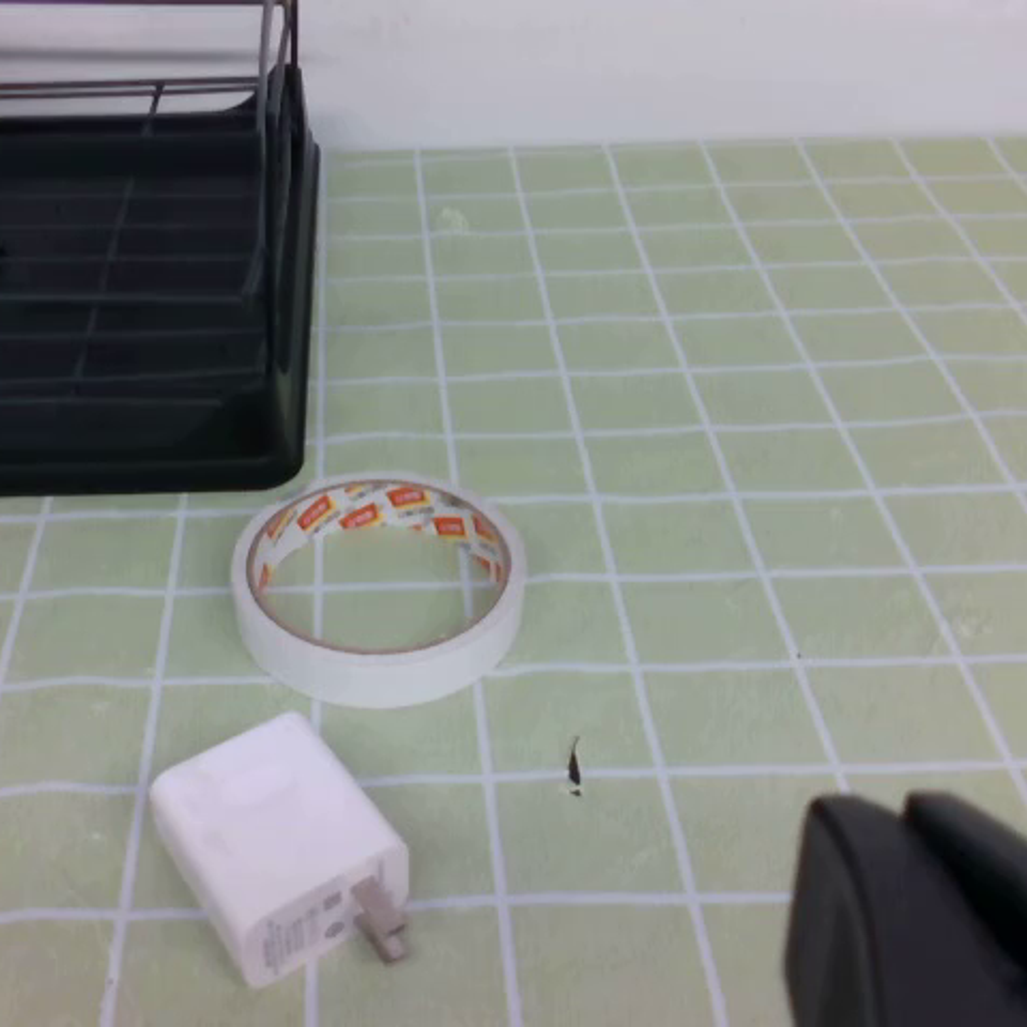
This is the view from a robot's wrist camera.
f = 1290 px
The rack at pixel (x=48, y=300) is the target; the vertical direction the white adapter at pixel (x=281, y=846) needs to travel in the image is up.
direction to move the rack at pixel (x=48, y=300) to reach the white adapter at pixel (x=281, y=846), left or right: right
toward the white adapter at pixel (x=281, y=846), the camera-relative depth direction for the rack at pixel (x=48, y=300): closer
